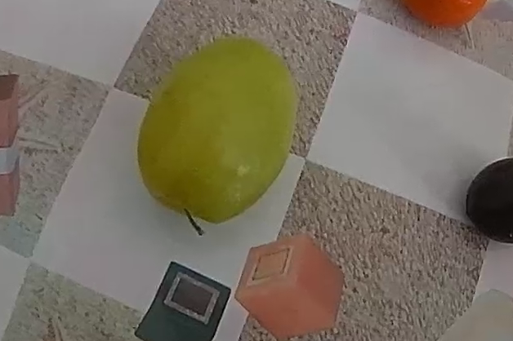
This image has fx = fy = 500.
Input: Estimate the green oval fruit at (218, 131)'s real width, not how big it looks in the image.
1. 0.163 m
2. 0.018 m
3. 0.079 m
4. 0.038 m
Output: 4. 0.038 m
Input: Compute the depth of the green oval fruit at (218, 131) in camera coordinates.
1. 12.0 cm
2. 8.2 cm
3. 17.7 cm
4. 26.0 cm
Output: 1. 12.0 cm
